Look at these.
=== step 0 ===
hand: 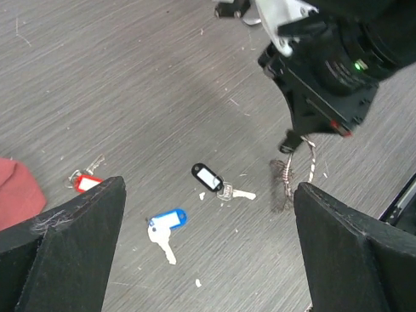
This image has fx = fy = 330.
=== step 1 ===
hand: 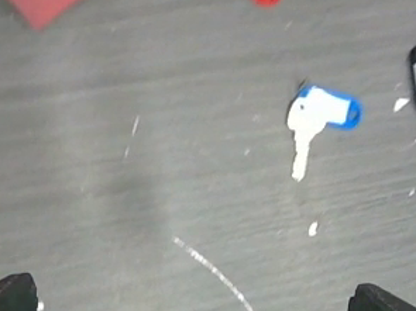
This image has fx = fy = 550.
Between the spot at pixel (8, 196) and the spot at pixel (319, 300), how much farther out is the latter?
approx. 50 mm
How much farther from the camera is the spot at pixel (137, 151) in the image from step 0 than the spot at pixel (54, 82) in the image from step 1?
110 mm
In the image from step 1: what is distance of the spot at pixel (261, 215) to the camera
approx. 366 mm
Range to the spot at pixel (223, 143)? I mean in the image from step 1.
approx. 360 mm
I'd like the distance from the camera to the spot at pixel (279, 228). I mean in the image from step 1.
approx. 370 mm
